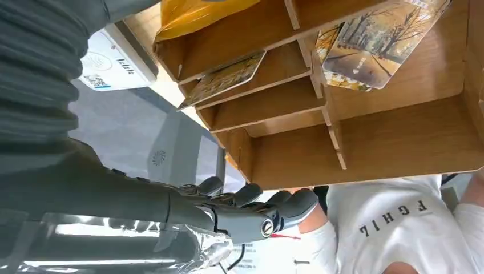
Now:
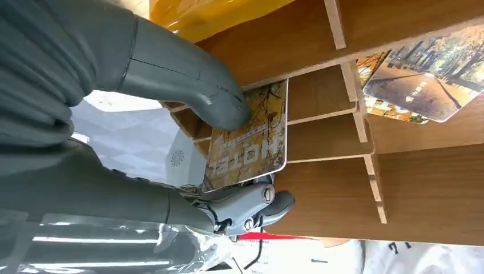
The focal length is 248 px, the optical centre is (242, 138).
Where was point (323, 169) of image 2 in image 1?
[297, 137]
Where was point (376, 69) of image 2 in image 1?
[329, 50]
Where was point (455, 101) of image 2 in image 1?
[387, 71]
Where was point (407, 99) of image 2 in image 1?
[354, 72]
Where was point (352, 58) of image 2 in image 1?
[306, 35]
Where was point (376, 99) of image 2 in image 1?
[333, 73]
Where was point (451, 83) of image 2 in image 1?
[381, 58]
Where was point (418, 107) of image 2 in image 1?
[362, 78]
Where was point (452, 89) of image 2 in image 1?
[383, 62]
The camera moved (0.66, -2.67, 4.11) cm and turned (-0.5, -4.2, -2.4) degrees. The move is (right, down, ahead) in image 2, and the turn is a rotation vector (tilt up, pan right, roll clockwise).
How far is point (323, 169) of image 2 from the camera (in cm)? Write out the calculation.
Match in image 1: (297, 137)
Lens distortion: small
Without the rotation = (297, 137) rotated by (0.5, 4.2, 2.4) degrees = (316, 138)
Parallax in y = 138 - 169 = -31 px
Pixels from centre = 138 - 138 = 0 px
Depth = (focal length · move down - pixels from centre · move ahead) / parallax = (248 · (-2.67) - 0 · 4.11) / (-31) = (-662.16 - 0) / (-31) = -662.16 / (-31) = 21.4 cm
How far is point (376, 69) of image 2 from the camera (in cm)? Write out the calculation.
Match in image 1: (329, 50)
Lens distortion: small
Without the rotation = (329, 50) rotated by (0.5, 4.2, 2.4) degrees = (354, 49)
Parallax in x = 354 - 376 = -22 px
Pixels from centre = 354 - 242 = 112 px
Depth = (focal length · move right - pixels from centre · move ahead) / parallax = (248 · 0.66 - 112 · 4.11) / (-22) = (163.68 - 460.32) / (-22) = -296.64 / (-22) = 13.5 cm
